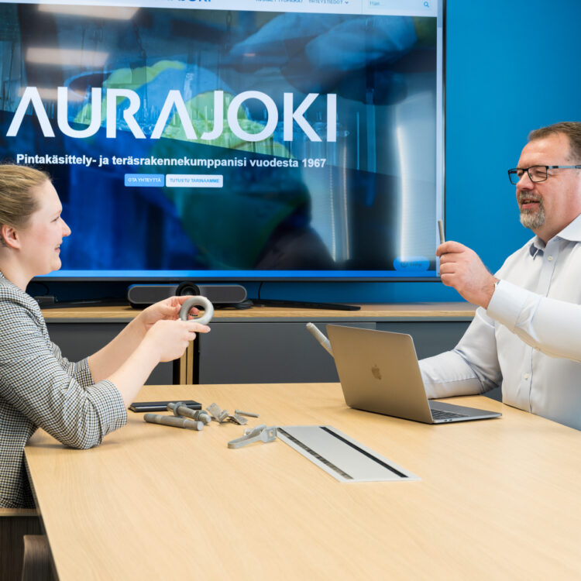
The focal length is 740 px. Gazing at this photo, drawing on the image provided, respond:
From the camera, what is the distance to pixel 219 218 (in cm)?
348

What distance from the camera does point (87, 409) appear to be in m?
1.40

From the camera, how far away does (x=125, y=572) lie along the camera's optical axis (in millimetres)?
834

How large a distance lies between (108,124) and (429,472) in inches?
104

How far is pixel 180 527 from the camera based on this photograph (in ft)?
3.22

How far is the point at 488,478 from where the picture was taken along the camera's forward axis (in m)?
1.22

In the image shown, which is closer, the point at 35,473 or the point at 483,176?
the point at 35,473

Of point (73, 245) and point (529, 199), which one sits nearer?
point (529, 199)

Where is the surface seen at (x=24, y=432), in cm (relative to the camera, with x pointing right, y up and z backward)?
(-53, -28, -146)

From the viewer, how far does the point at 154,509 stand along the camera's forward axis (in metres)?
1.06

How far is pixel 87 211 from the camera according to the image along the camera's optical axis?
3.41m

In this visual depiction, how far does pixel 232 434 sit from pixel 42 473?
1.37 ft

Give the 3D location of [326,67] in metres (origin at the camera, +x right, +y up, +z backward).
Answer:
(0.17, 1.07, -3.52)

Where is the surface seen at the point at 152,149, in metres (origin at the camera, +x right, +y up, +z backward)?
(-0.64, 0.65, -3.43)

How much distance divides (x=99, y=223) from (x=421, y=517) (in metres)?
2.70

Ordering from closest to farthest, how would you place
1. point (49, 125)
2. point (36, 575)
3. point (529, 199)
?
point (36, 575)
point (529, 199)
point (49, 125)

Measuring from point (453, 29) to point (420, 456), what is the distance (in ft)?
10.2

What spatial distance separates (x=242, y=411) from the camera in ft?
5.70

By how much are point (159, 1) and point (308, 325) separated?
7.36 ft

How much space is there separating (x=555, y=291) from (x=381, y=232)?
1.60m

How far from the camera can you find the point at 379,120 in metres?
3.57

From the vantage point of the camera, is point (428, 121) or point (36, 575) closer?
point (36, 575)

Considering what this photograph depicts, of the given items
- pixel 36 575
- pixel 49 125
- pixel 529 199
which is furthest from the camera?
pixel 49 125
